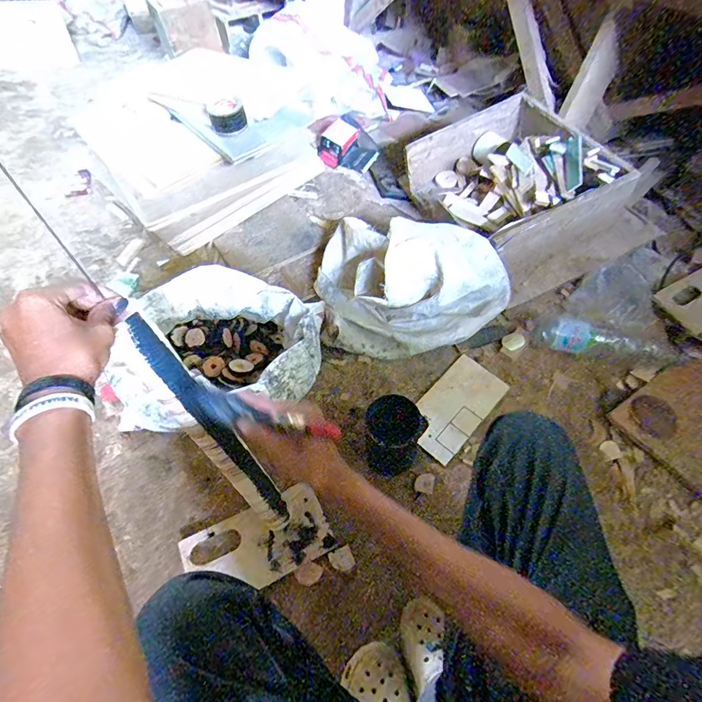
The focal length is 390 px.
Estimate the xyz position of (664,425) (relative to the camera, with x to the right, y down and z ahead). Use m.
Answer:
(0.672, 0.160, 0.838)

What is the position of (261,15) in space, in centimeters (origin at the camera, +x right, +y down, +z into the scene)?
(-38.6, -145.4, 169.3)

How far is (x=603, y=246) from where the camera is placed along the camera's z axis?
100.8 centimetres

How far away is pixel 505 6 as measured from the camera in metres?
1.262

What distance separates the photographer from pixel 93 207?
3.845ft

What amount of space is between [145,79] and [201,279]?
49.80 inches

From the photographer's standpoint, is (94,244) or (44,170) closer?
(94,244)

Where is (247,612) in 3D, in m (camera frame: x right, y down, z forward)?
(-0.101, 0.256, 0.383)

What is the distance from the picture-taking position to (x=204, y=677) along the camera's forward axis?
331 mm

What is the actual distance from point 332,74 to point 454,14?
0.602 metres

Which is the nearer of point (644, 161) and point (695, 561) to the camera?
point (695, 561)

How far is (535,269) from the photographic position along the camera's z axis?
101.0 centimetres

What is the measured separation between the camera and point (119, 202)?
116.1cm

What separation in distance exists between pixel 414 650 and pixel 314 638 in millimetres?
152

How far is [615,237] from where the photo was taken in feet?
3.291

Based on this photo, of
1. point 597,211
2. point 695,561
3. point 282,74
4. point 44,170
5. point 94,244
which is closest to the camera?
point 695,561

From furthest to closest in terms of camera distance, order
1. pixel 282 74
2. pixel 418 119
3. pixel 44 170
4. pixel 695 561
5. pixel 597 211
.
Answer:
1. pixel 418 119
2. pixel 282 74
3. pixel 44 170
4. pixel 597 211
5. pixel 695 561

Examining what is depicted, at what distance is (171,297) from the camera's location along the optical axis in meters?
0.814

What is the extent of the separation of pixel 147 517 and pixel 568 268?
111.6 cm

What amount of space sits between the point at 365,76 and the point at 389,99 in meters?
0.120

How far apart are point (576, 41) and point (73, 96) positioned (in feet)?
5.845

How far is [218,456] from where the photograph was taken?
57.8cm

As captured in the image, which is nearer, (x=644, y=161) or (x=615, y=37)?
(x=615, y=37)
